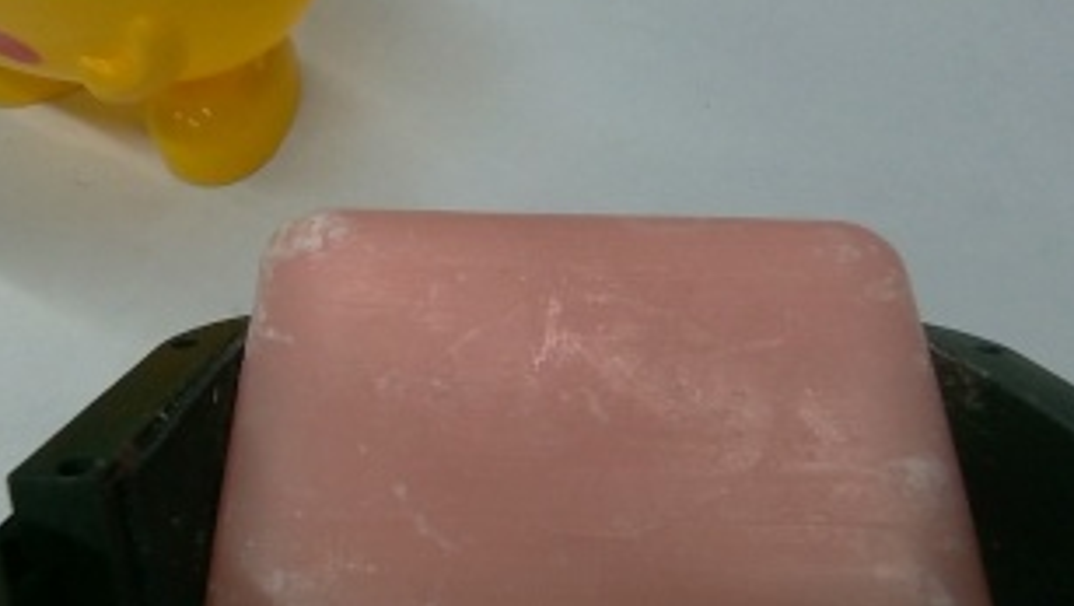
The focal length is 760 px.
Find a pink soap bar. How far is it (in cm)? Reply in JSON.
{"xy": [596, 488], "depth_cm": 7.3}
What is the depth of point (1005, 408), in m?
0.076
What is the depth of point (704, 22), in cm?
19.0
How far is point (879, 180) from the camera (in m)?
0.165
